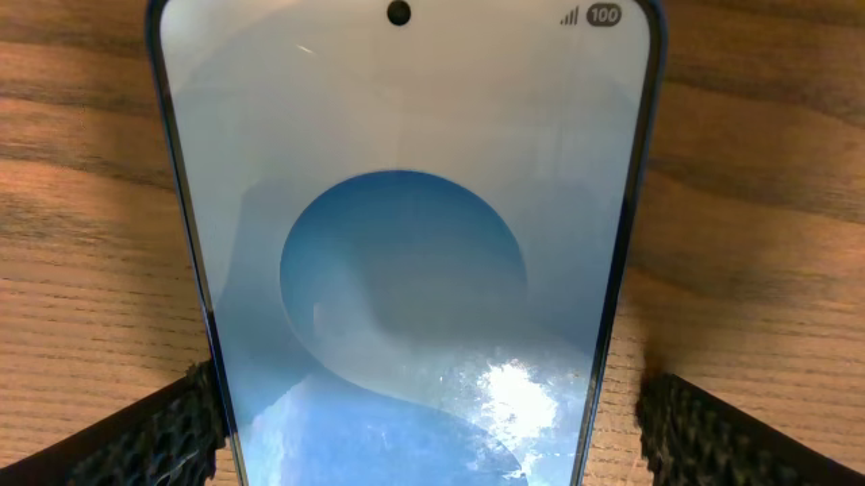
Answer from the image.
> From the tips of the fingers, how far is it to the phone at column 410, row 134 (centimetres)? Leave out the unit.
5.8
